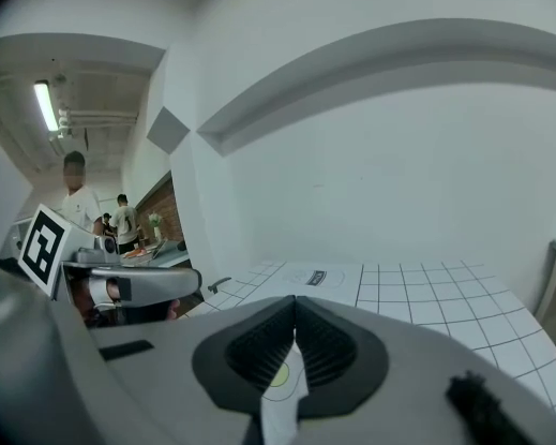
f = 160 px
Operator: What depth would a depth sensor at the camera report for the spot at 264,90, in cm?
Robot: 54.4
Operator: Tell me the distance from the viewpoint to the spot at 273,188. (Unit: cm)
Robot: 74.3
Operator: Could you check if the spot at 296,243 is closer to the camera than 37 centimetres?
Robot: no
